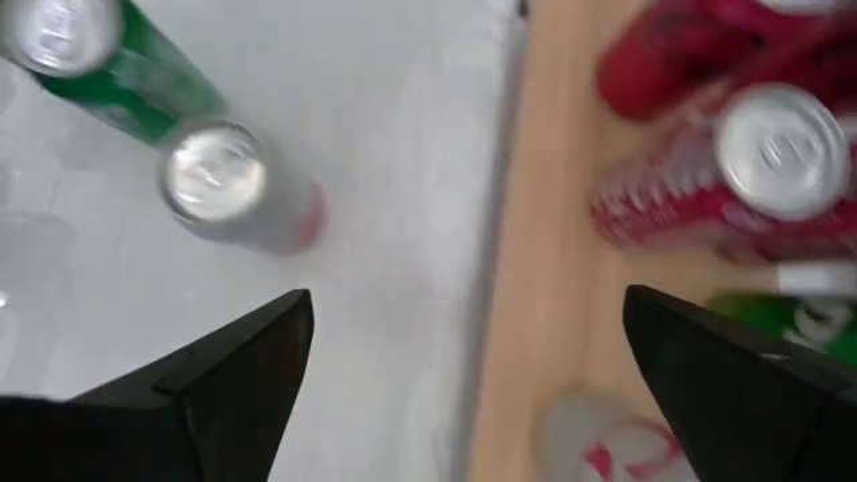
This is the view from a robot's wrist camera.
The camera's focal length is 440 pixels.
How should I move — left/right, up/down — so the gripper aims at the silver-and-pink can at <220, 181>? left by 0.113 metres, up by 0.009 metres
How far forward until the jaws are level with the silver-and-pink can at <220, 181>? 0.115 metres
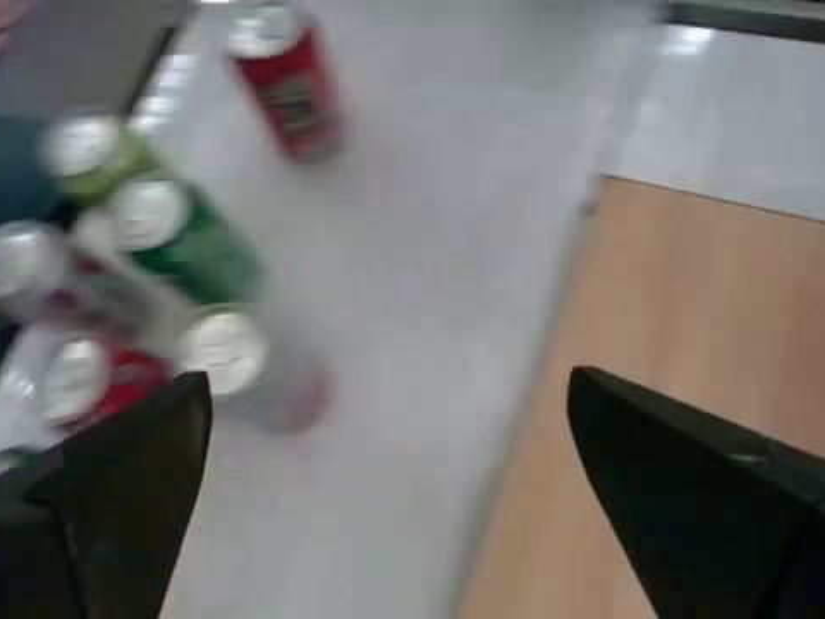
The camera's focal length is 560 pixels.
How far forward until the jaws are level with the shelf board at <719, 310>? 0.215 metres
